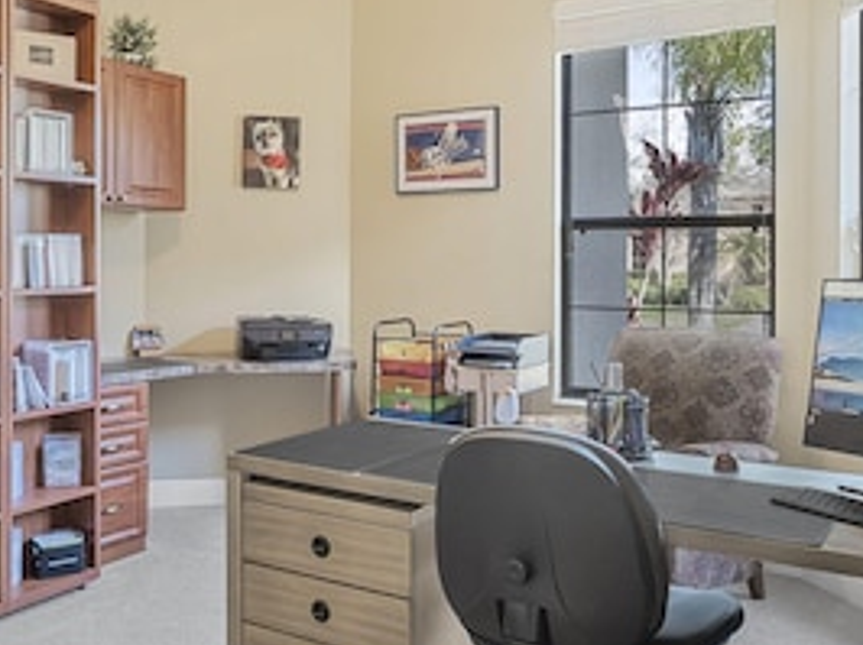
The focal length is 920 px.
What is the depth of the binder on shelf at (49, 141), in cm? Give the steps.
Endpoints: (49, 108), (49, 175)
Real span ≈ 26.6 cm
Span in the image = 175 - 108 = 67 px
Distance from the camera = focal length * real span / span in the image = 920 * 26.6 / 67 = 365.3 cm
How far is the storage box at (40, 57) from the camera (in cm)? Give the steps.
Endpoints: (11, 57), (78, 57)
Real span ≈ 26.7 cm
Span in the image = 78 - 11 = 67 px
Distance from the camera = focal length * real span / span in the image = 920 * 26.7 / 67 = 366.6 cm
